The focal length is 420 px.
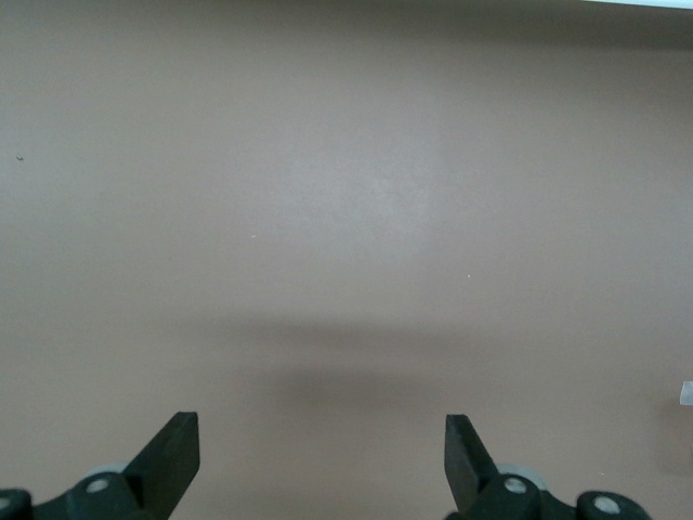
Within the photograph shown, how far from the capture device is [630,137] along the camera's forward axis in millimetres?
524

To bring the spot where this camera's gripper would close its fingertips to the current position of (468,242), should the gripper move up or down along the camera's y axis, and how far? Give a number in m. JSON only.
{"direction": "up", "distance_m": 0.091}

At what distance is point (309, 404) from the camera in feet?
1.762

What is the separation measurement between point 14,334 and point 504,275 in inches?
24.96

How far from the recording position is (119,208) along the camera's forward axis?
53.3cm

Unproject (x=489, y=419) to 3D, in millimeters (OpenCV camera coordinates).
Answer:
(179, 199, 535)

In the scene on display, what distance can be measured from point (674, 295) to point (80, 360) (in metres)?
0.766

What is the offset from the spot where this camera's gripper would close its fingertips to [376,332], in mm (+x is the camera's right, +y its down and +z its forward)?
(44, 23, 369)

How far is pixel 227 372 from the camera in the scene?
0.537 metres

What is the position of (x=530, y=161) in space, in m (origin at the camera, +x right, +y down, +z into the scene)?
(0.227, -0.129, 0.526)

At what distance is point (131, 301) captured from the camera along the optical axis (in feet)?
1.759

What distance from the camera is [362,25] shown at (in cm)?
52.3

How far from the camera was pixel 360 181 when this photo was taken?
0.529 metres

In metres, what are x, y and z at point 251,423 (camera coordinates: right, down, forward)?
(-0.126, 0.204, 0.538)

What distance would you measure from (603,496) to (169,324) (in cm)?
52.7

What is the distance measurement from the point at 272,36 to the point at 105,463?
58.8 cm

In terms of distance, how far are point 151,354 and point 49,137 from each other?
30.7 cm

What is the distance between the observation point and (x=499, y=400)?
53.4 centimetres

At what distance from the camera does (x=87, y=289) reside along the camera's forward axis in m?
0.536

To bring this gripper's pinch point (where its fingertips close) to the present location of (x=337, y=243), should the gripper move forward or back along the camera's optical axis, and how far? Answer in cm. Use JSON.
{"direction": "forward", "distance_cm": 36.7}

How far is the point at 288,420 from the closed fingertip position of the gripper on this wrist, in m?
0.404

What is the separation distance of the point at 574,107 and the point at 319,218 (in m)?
0.349
